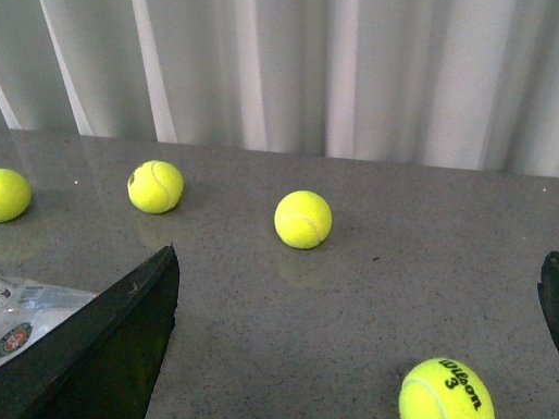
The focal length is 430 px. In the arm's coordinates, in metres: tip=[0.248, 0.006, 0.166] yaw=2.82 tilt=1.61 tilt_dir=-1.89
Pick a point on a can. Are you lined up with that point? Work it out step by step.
Can: at (13, 316)
Going straight down, the gripper lands: below the picture
Error right in the picture ≈ -0.255 m
Error up in the picture ≈ 0.167 m
Picture right, in the arm's axes = (cos(yaw), sin(yaw)) = (cos(2.82), sin(2.82)) = (-0.949, 0.316)
Picture up, in the arm's axes = (-sin(yaw), cos(yaw)) = (-0.316, -0.949)
Move = error right × picture right + error up × picture up = -0.255 × (-0.949, 0.316) + 0.167 × (-0.316, -0.949) = (0.189, -0.239) m
New position = tip + move = (0.248, 0.006) + (0.189, -0.239) = (0.437, -0.233) m
Length of the move = √(0.189² + (-0.239)²) = 0.305 m
Lined up (within 0.02 m)? 0.305 ≥ 0.02, so no
